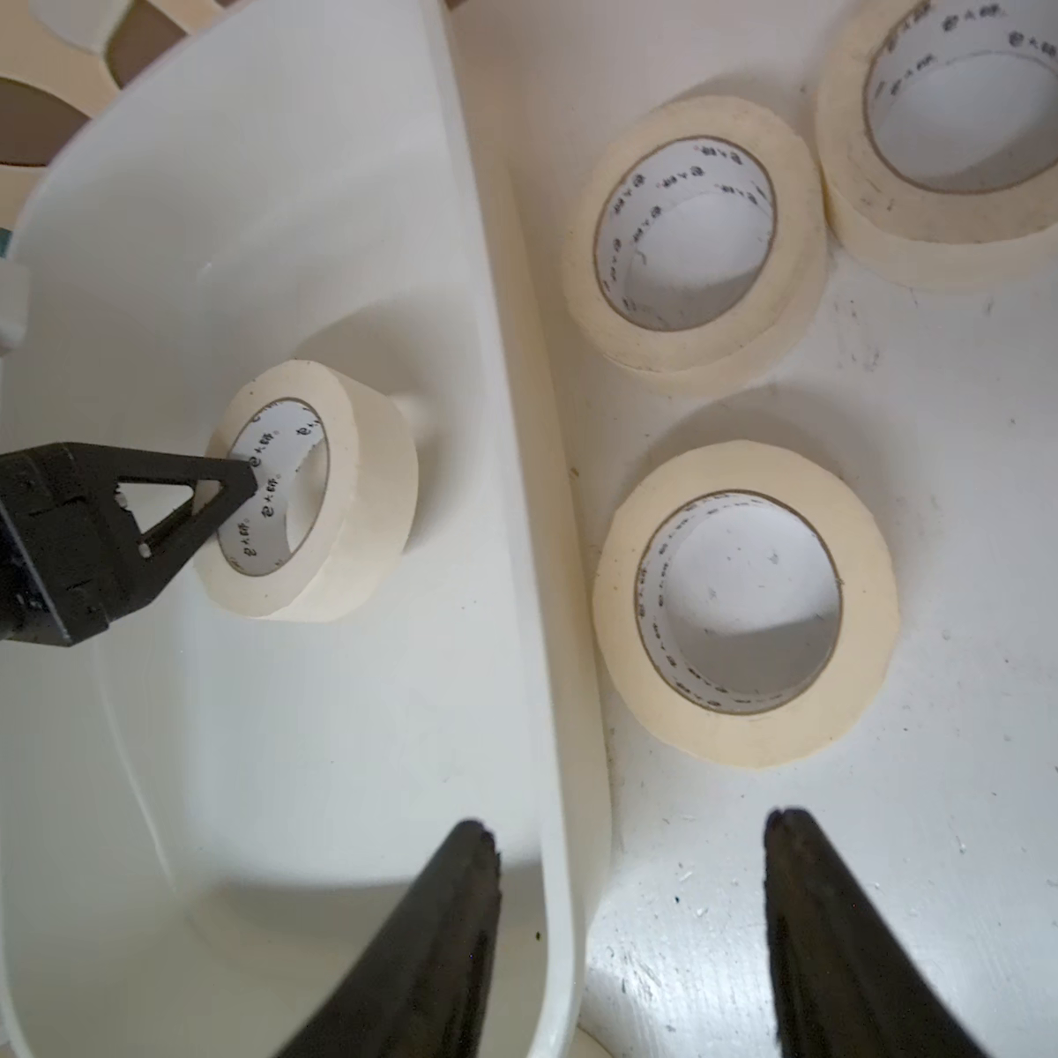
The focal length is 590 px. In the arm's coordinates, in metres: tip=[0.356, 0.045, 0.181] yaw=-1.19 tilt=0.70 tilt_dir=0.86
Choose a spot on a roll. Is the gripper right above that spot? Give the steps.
Roll: at (744, 575)
Spot straight below the gripper: (748, 722)
Gap right in the image ≈ -0.007 m
Gap up in the image ≈ 0.052 m
Image right, in the arm's axes = (cos(yaw), sin(yaw)) = (cos(-1.19), sin(-1.19)) = (0.372, -0.928)
Image up, in the arm's axes = (-sin(yaw), cos(yaw)) = (0.928, 0.372)
Move = gap right × image right + gap up × image up = -0.007 × (0.372, -0.928) + 0.052 × (0.928, 0.372) = (0.046, 0.026) m
Goal = tip + move = (0.356, 0.045) + (0.046, 0.026) = (0.402, 0.071) m
Length of the move = √(0.046² + 0.026²) = 0.053 m
Lined up (within 0.02 m)? 0.053 ≥ 0.02, so no
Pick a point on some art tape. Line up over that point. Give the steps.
Art tape: at (991, 112)
Spot straight below the gripper: (748, 722)
Gap right in the image ≈ 0.098 m
Gap up in the image ≈ 0.229 m
Image right, in the arm's axes = (cos(yaw), sin(yaw)) = (cos(-1.19), sin(-1.19)) = (0.372, -0.928)
Image up, in the arm's axes = (-sin(yaw), cos(yaw)) = (0.928, 0.372)
Move = gap right × image right + gap up × image up = 0.098 × (0.372, -0.928) + 0.229 × (0.928, 0.372) = (0.249, -0.006) m
Goal = tip + move = (0.356, 0.045) + (0.249, -0.006) = (0.605, 0.039) m
Length of the move = √(0.249² + (-0.006)²) = 0.249 m
Lined up before the move (within 0.02 m)? 0.249 ≥ 0.02, so no
